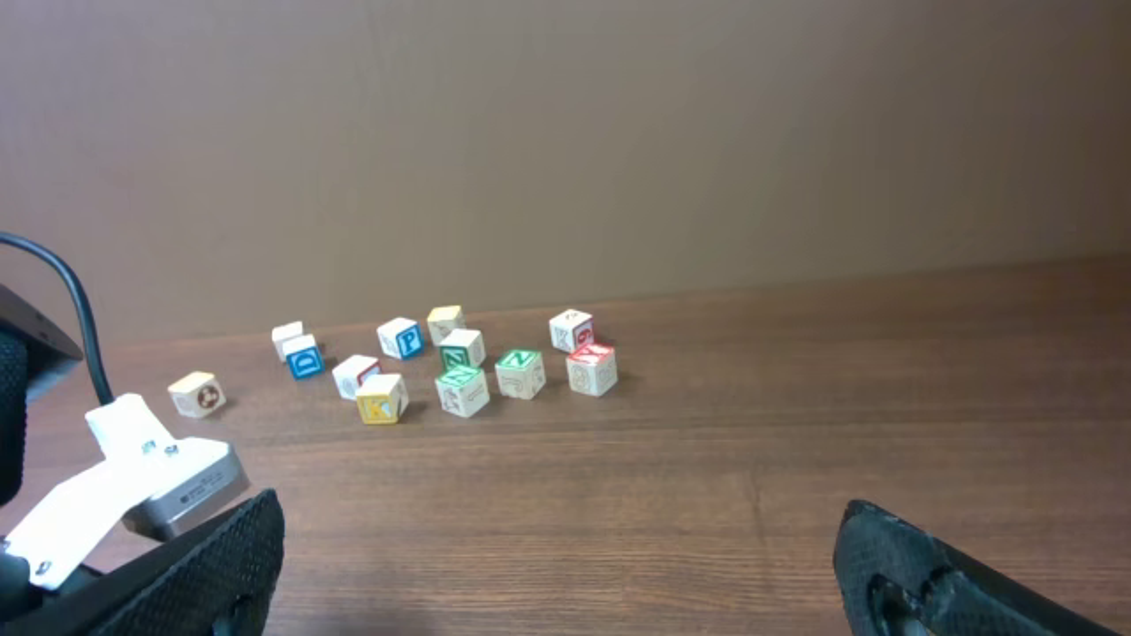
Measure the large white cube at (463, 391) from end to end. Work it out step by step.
True size ≈ 4.0 cm
Edge pixels: (463, 366), (463, 416)
Size in pixels = 416 − 366 = 50 px
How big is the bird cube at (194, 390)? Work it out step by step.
True size ≈ 4.1 cm
Edge pixels: (186, 376), (208, 414)
Size in pixels = √((208 − 186)² + (414 − 376)²) = 44 px
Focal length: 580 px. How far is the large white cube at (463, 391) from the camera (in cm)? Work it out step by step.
Distance from the camera = focal length × true size / size in pixels = 580 × 4.0 / 50 = 46.4 cm
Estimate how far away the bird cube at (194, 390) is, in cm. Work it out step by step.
Distance from the camera = focal length × true size / size in pixels = 580 × 4.1 / 44 = 54.0 cm
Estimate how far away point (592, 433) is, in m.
0.423
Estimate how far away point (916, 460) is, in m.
0.351
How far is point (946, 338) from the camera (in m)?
0.469
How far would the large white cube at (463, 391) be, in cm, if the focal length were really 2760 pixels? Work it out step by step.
Distance from the camera = focal length × true size / size in pixels = 2760 × 4.0 / 50 = 220.8 cm
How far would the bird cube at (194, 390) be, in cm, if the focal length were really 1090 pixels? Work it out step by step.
Distance from the camera = focal length × true size / size in pixels = 1090 × 4.1 / 44 = 101.6 cm
